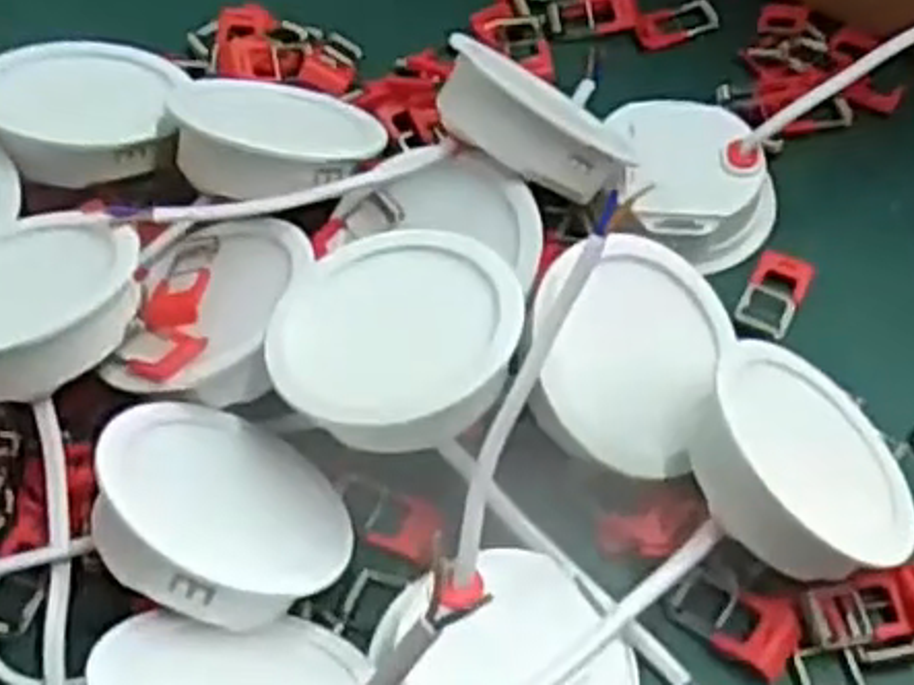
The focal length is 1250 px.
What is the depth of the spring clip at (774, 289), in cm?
42.0
